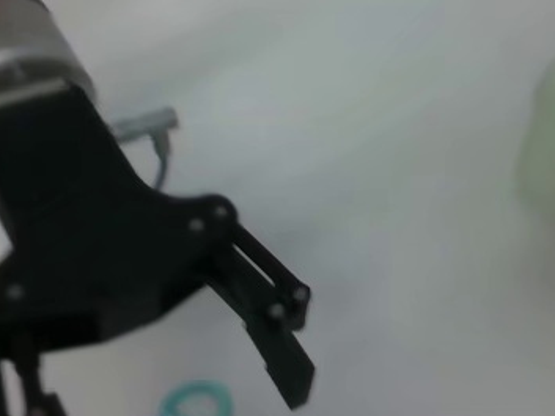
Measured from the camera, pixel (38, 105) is 0.330 m away.
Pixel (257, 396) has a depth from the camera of 0.437 m.
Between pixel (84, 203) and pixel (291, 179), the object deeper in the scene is pixel (291, 179).
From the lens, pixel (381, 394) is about 0.415 m away.
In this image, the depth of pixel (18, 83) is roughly 0.337 m.
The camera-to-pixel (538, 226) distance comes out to 0.446 m.
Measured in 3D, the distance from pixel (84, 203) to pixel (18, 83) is 0.059 m.
